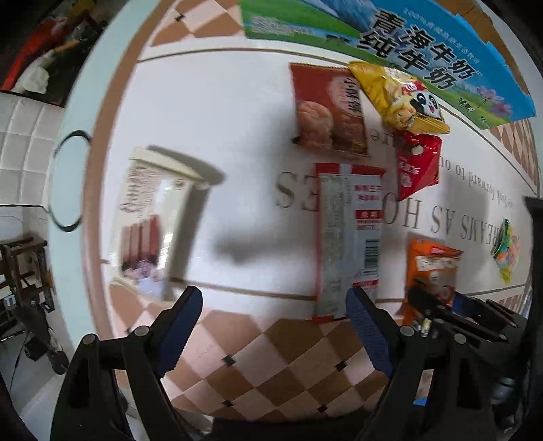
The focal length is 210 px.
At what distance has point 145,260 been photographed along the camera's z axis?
0.452 feet

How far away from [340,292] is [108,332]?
9.15 inches

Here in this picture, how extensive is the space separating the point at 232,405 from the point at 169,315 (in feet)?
0.54

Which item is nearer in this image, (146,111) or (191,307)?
(191,307)

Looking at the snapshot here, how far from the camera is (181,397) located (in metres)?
0.16

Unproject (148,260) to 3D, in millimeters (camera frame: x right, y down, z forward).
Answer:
(-95, 23, 138)

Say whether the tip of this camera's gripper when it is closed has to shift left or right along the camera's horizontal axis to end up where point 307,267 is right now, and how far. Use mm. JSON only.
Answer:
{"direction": "right", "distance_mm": 25}

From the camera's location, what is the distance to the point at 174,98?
12.4 cm

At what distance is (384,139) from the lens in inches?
5.45

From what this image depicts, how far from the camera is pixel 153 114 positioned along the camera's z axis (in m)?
0.12

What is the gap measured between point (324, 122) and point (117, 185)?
0.558 feet

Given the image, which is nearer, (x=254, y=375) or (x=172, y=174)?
(x=172, y=174)

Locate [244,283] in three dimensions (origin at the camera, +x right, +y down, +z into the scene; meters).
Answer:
(-0.020, 0.038, 0.146)

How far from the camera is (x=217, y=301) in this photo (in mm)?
145

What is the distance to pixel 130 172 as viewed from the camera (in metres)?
0.13

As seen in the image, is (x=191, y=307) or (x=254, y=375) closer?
(x=191, y=307)

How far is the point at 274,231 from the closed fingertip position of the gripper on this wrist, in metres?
0.04

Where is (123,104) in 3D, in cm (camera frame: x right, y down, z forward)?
(-13.2, -11.1, 12.3)

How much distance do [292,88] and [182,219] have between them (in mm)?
124

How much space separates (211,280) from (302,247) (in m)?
0.07

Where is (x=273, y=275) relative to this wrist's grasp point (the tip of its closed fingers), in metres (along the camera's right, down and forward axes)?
(0.000, -0.002, 0.015)

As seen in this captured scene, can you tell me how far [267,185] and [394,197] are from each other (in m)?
0.10

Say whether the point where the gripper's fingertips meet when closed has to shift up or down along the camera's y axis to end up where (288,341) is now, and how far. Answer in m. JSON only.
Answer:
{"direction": "down", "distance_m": 0.053}

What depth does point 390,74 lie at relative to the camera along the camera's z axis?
121mm

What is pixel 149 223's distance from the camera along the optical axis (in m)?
0.13

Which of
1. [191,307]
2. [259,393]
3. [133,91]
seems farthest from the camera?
[259,393]

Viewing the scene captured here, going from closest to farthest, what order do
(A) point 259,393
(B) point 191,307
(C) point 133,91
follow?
(B) point 191,307
(C) point 133,91
(A) point 259,393
